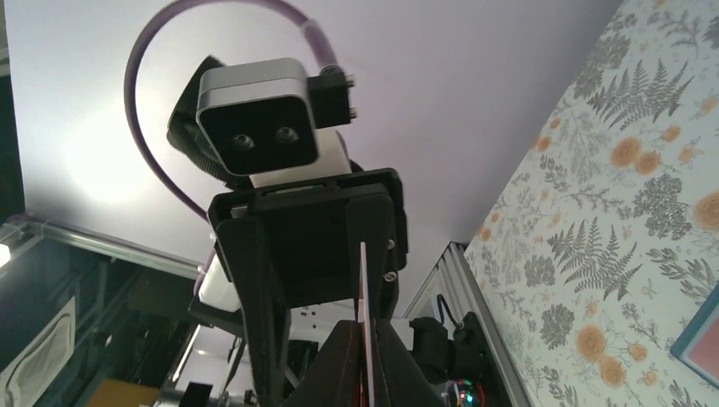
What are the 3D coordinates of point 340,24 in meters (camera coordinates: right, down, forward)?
(-0.036, -0.316, 0.627)

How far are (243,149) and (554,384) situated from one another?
0.505 m

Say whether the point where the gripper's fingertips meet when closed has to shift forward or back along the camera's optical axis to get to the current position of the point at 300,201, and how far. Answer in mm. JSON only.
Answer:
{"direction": "forward", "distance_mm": 79}

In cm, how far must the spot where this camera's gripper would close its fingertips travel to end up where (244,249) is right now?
8.3

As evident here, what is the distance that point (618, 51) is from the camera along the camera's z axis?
1.798ft

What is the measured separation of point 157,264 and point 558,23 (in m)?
0.978

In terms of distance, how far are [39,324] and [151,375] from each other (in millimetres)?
1651

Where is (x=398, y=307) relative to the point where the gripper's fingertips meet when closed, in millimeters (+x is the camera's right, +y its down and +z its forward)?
(98, 232, 869)

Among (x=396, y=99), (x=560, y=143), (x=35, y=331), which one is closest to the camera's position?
(x=560, y=143)

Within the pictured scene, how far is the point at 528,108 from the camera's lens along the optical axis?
0.706 m

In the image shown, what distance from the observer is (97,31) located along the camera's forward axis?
2.044 feet

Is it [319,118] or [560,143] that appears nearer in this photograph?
[319,118]

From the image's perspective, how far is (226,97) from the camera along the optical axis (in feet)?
0.437

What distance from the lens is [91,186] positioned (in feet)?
2.535

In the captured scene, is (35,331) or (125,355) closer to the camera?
(35,331)

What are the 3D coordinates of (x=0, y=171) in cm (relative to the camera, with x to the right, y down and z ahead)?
(-162.5, -15.8, 162.7)

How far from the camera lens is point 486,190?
795mm

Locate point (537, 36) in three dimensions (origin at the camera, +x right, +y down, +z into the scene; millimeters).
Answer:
(316, -303, 644)

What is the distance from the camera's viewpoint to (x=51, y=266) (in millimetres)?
2792

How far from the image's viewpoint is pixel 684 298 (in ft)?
1.172

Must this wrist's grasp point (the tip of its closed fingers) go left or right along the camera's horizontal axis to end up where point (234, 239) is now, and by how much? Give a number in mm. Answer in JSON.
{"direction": "left", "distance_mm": 58}

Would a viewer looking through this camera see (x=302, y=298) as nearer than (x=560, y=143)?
Yes

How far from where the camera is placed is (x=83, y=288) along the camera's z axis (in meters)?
3.181

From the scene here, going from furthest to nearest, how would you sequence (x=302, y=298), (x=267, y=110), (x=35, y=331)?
(x=35, y=331) > (x=302, y=298) > (x=267, y=110)

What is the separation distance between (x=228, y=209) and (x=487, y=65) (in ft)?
2.046

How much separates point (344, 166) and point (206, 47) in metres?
0.575

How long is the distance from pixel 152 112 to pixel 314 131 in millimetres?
678
